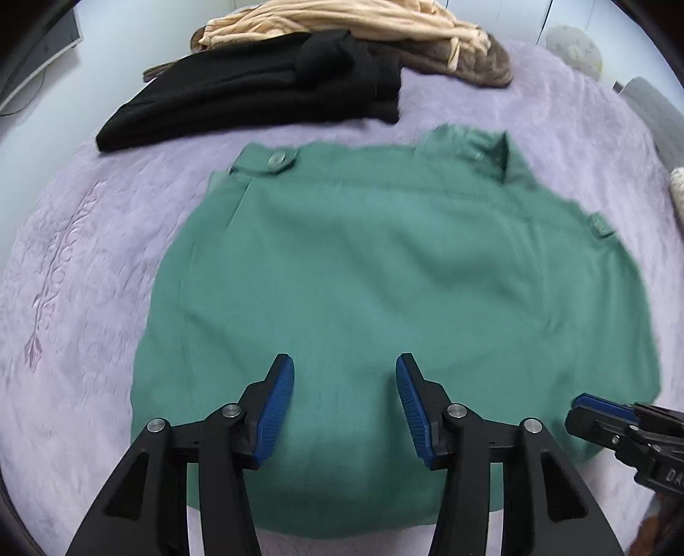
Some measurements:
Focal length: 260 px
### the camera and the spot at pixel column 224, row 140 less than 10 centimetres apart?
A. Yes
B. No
B

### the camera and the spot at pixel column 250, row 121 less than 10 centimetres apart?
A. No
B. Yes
A

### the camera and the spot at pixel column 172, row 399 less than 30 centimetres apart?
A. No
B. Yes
B

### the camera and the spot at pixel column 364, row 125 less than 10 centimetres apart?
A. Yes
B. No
B

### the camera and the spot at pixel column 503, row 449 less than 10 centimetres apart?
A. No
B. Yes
B

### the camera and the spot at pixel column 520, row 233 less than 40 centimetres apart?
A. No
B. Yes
B

